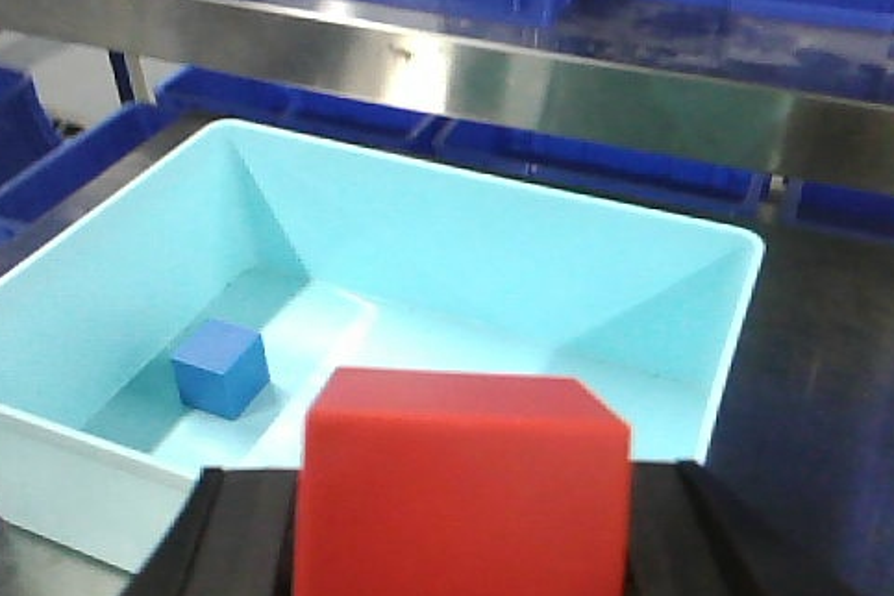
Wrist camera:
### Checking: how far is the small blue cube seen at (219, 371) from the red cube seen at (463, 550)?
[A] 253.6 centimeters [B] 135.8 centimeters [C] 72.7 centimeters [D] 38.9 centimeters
[D] 38.9 centimeters

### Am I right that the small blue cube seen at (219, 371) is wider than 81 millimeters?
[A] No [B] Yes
[A] No

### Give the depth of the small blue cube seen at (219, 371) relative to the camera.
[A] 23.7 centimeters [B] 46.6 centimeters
[B] 46.6 centimeters

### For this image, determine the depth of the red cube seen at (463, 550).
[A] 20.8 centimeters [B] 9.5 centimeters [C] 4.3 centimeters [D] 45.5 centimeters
[B] 9.5 centimeters

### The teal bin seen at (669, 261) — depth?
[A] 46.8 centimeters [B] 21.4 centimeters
[A] 46.8 centimeters

